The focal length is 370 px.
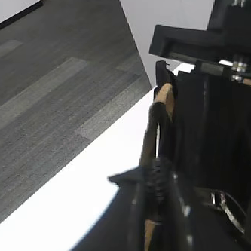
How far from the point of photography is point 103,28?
9.004 ft

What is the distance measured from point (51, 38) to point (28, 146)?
1.290m

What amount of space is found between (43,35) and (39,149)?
1.449 metres

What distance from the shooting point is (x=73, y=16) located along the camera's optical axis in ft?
10.359

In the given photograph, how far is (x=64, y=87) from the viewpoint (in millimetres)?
2276

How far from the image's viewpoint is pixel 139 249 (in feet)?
0.254

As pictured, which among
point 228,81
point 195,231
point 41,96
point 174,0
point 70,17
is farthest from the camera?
point 70,17

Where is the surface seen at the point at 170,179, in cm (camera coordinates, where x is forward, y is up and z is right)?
(10.9, -1.6, 1.3)

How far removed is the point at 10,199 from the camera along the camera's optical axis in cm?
168.8

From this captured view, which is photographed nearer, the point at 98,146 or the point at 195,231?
the point at 195,231

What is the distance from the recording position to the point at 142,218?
0.295ft

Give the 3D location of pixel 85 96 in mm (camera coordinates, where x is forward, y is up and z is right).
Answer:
(2107, 163, -226)

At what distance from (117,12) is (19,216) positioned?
2619 millimetres

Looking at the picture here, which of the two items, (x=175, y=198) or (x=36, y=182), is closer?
(x=175, y=198)

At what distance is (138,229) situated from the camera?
3.35 inches

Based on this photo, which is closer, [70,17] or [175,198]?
[175,198]

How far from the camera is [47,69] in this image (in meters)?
2.546

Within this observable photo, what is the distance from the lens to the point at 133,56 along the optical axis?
7.417ft

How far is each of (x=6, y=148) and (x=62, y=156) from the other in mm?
392

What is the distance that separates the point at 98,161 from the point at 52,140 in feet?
4.737

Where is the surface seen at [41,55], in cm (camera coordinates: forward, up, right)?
(275.5, 51.4, -61.6)

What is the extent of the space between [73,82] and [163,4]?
4.002 ft

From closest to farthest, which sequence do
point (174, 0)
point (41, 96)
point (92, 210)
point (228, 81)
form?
1. point (228, 81)
2. point (92, 210)
3. point (174, 0)
4. point (41, 96)
